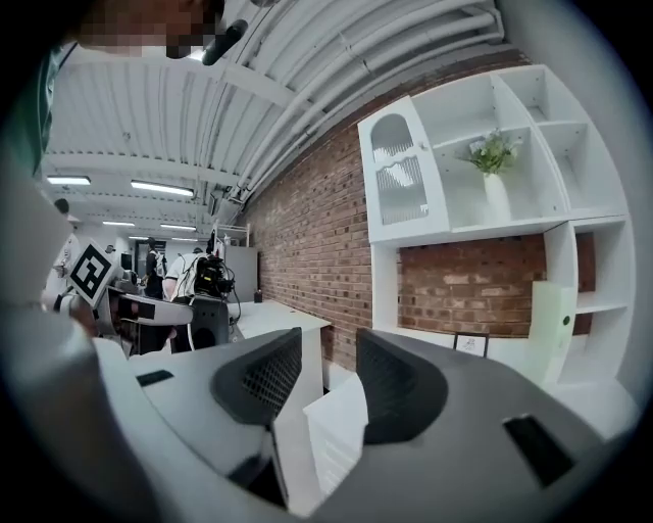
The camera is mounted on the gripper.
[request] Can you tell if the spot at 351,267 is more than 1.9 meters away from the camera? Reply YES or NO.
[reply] NO
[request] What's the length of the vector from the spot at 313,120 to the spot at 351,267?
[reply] 1.477 meters
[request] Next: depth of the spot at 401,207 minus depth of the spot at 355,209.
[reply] -0.550 meters
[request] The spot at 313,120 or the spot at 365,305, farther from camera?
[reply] the spot at 313,120
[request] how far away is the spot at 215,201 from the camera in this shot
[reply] 2.924 meters
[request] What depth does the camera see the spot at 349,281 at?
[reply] 1.103 meters
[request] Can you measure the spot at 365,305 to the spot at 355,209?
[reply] 0.674 meters
